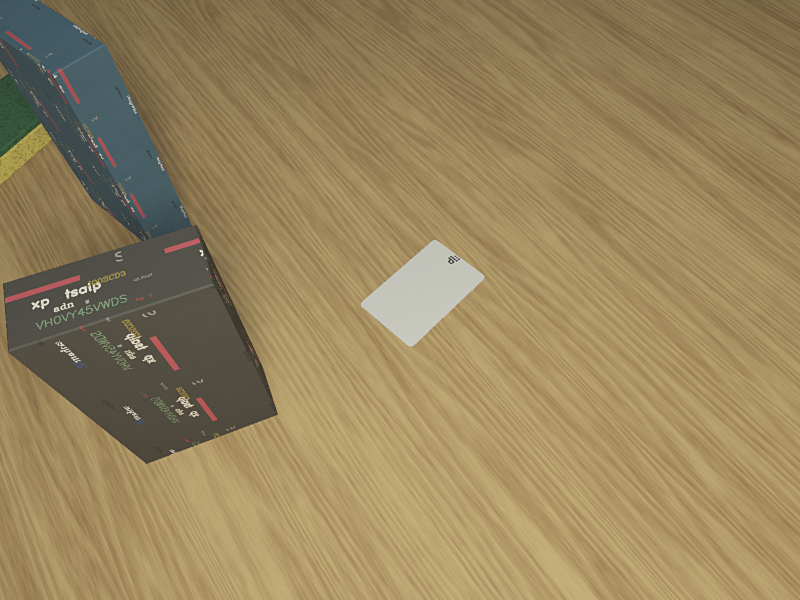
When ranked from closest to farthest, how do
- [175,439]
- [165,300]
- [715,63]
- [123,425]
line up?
1. [165,300]
2. [123,425]
3. [175,439]
4. [715,63]

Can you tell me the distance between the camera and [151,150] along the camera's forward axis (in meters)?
0.42

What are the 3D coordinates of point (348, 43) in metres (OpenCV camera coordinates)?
(-0.053, -0.266, 0.629)

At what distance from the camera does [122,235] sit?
1.641ft

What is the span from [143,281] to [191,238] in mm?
30

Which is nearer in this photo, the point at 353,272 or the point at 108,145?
the point at 108,145

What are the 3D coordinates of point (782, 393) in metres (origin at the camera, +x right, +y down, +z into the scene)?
(0.267, 0.065, 0.424)

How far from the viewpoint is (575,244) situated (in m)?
0.49

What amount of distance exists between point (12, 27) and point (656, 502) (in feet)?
1.61

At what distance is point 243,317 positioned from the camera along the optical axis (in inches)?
18.05

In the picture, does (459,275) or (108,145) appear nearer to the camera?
(108,145)

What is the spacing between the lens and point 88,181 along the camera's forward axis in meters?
0.48

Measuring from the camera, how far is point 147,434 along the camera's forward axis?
36.8cm

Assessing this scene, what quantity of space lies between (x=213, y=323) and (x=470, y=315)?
0.21m

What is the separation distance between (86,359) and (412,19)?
1.694 feet

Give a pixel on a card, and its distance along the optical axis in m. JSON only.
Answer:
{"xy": [422, 292], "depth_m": 0.468}

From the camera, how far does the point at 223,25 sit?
0.65 m

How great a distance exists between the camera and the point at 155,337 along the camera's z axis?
292mm
